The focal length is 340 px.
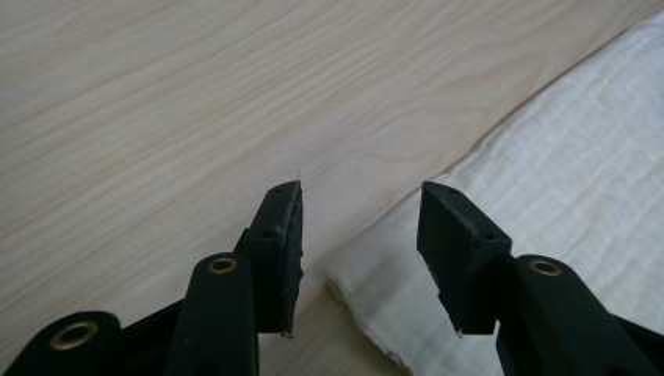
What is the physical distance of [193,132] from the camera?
15.8 centimetres

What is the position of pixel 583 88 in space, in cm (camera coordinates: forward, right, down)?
(17.5, 13.1, -5.2)

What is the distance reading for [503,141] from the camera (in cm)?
15.9

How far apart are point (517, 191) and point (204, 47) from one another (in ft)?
0.564

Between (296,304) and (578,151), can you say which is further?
(578,151)

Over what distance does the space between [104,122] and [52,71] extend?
0.049 m

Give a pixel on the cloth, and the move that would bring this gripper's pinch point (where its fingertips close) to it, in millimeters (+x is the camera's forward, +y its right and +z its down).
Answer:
(548, 218), offset (28, 81, 5)

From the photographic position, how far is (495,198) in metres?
0.146

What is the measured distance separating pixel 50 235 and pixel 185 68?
0.098 metres

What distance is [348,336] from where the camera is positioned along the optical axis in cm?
12.0

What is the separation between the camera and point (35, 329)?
0.391ft

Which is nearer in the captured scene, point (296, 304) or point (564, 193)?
point (296, 304)

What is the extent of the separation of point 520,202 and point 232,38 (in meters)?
0.167

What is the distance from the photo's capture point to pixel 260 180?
0.482ft

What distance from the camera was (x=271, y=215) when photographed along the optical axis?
83mm

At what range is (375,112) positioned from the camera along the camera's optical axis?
16.5 cm

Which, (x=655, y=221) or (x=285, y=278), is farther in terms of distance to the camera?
(x=655, y=221)

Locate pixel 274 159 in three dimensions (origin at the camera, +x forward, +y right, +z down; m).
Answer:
(0.152, -0.026, -0.013)
